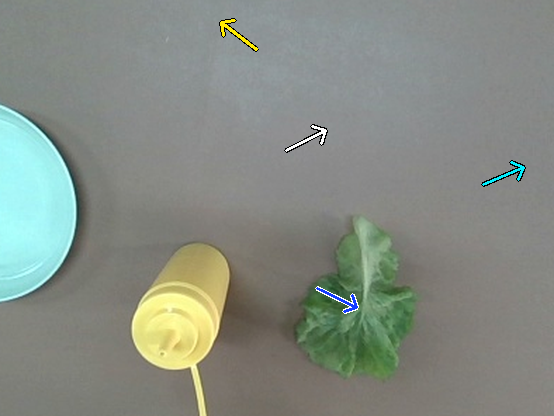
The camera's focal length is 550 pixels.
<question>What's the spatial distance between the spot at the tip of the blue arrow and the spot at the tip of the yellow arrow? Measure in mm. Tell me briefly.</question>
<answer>Somewhere around 301 mm.</answer>
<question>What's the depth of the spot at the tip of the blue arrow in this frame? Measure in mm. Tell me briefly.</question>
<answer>I'd say 541 mm.</answer>
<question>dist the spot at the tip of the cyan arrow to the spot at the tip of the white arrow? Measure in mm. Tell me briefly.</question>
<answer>~198 mm</answer>
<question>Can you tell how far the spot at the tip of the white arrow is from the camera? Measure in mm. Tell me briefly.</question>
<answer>534 mm, roughly.</answer>
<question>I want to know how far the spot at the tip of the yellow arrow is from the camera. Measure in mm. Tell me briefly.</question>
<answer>521 mm, roughly.</answer>
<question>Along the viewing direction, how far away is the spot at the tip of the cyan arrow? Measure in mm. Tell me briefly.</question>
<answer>536 mm or so.</answer>
